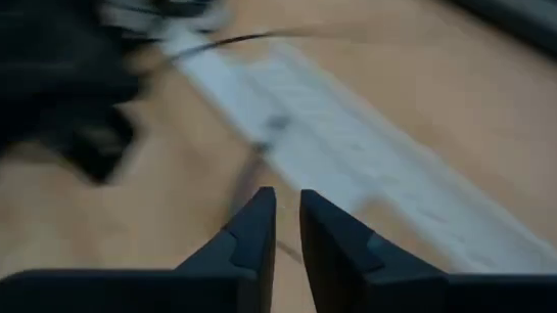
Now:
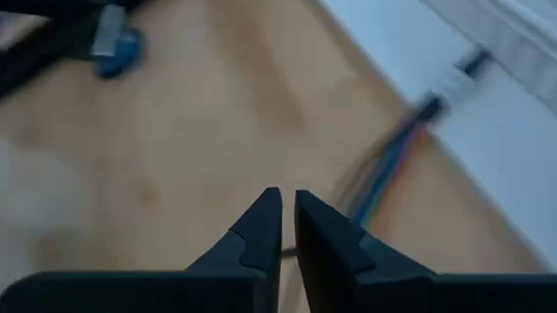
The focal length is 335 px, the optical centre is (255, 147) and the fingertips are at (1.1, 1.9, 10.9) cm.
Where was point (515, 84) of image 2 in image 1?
[306, 132]
